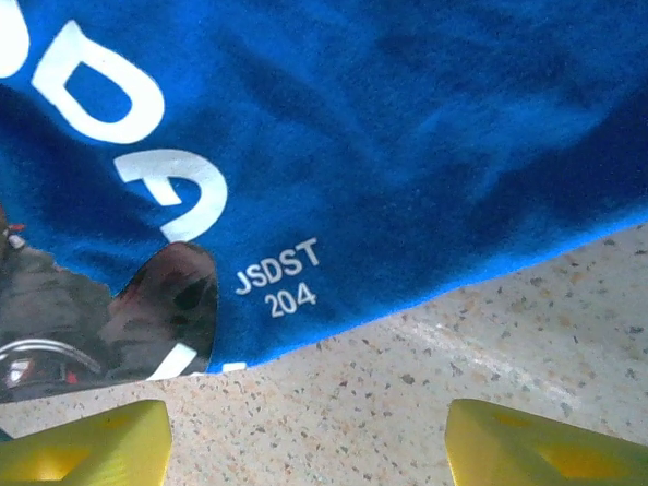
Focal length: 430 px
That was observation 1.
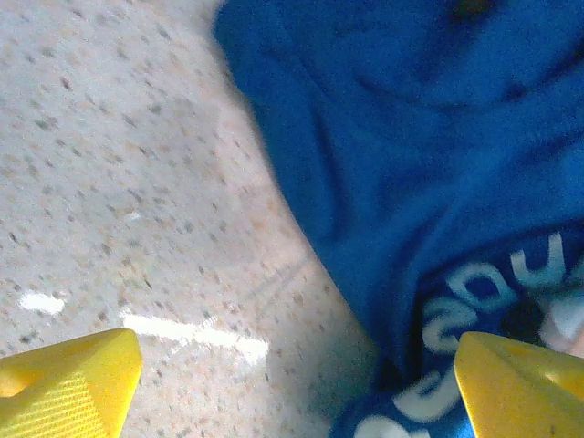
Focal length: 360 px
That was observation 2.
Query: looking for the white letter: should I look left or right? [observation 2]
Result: Right.
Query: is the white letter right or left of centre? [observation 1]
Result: Left.
